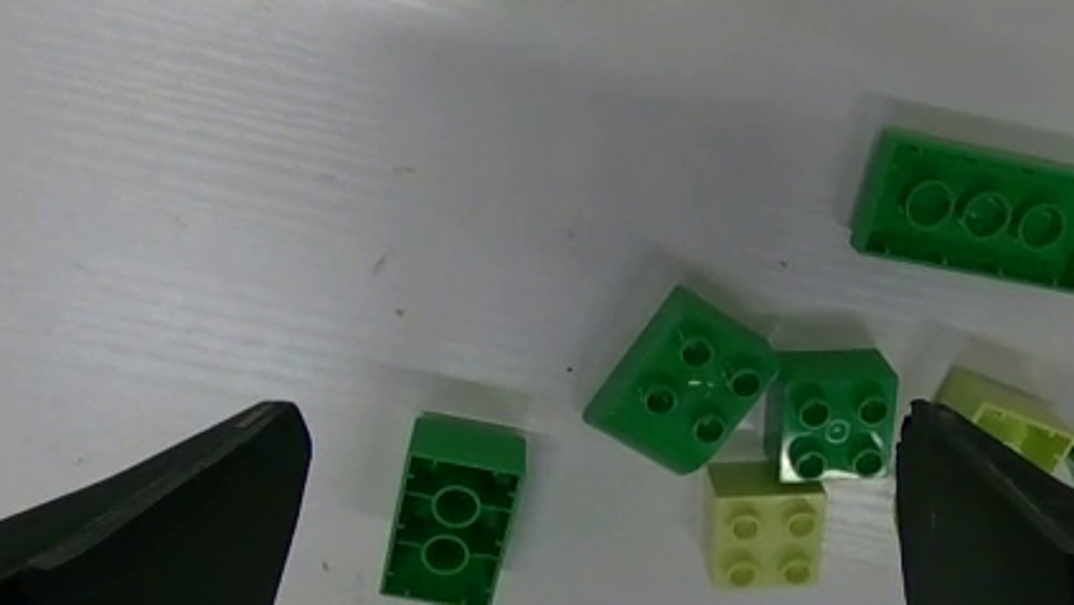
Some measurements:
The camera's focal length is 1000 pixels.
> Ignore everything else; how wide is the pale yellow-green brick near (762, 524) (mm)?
Approx. 33 mm.
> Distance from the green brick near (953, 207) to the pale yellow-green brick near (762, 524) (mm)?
Approx. 101 mm.
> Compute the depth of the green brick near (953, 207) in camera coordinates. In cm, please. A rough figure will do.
Approx. 26 cm.
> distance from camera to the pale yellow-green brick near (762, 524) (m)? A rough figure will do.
Approx. 0.28 m.
